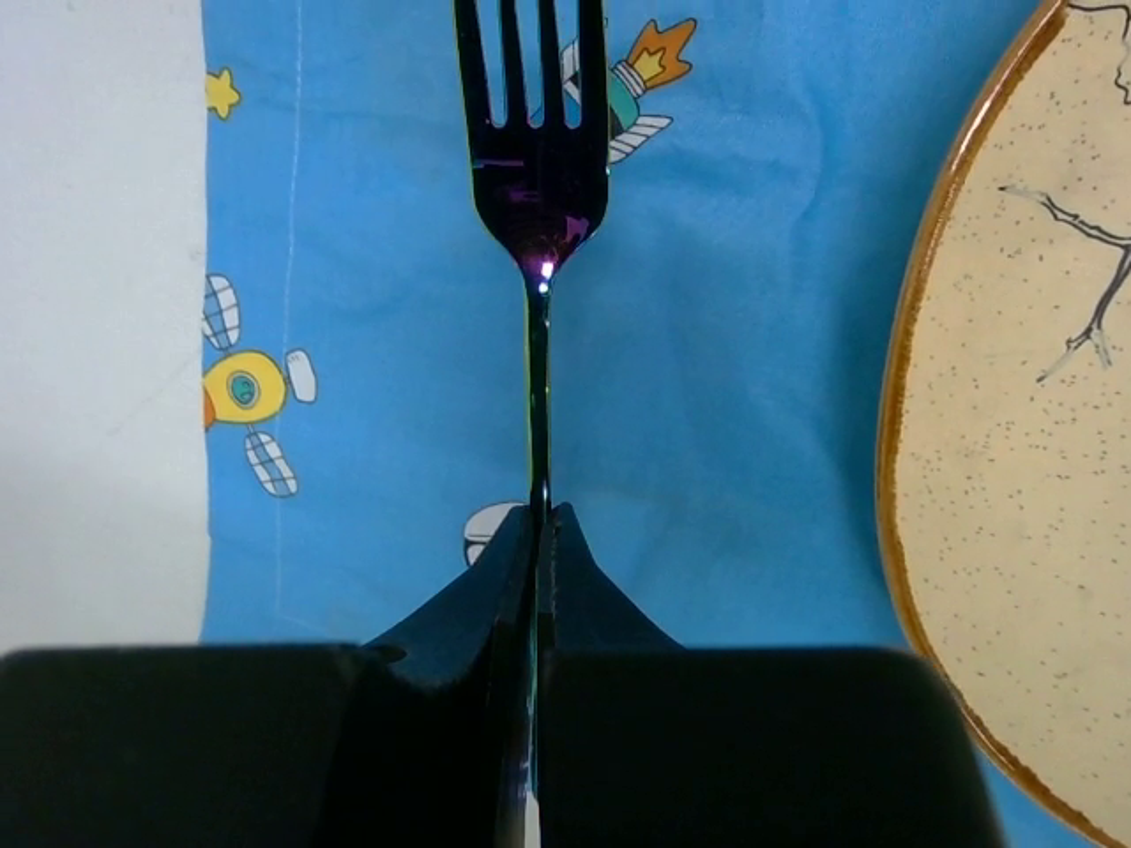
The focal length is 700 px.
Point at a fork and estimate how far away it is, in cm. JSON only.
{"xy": [539, 177], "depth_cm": 11.7}
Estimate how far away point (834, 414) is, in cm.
15.1
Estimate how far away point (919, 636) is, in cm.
14.1
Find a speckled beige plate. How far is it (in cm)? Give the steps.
Pixel: (1008, 416)
Edge pixels: (1004, 60), (1004, 767)
Apparent size = 767 - 60 = 707 px
True size: about 13.3 cm
Distance = focal length * true size / apparent size = 700 * 13.3 / 707 = 13.2 cm
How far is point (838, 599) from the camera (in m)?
0.161
